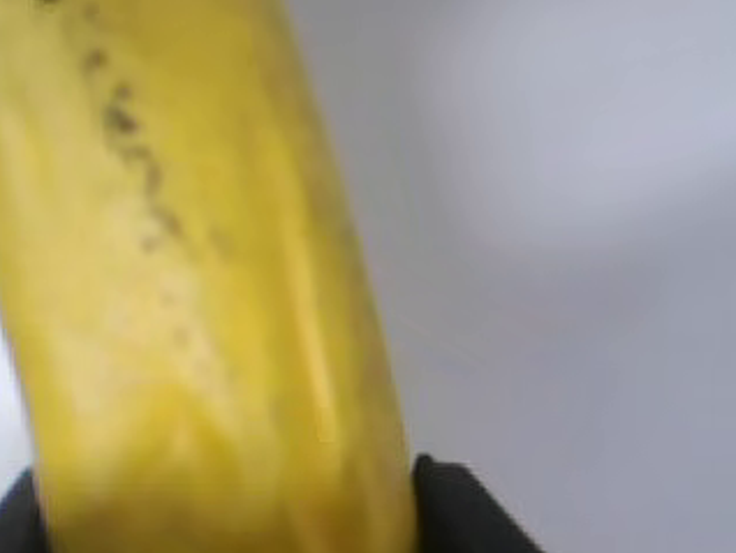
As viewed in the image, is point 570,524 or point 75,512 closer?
point 75,512

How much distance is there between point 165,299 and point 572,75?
0.07 m

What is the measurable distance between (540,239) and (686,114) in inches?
0.90

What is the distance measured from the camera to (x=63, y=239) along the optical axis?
0.09 metres

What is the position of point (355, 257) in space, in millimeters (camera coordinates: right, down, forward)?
(-1, -2, 97)

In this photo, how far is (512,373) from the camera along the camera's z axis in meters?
0.15

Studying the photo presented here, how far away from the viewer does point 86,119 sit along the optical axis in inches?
3.46

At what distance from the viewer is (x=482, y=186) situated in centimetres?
14.4

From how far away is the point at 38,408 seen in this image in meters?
0.09

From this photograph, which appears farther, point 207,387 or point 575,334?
point 575,334

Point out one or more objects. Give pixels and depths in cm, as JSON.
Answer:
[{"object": "banana", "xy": [202, 325], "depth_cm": 8.8}]

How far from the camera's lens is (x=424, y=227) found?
0.475 feet

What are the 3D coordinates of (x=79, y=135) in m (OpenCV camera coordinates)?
(-0.023, -0.011, 0.088)

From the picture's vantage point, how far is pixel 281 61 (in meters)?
0.10

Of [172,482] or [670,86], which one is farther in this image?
[670,86]

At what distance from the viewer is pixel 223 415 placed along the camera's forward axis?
8.8 cm

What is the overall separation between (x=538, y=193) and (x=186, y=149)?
66 millimetres
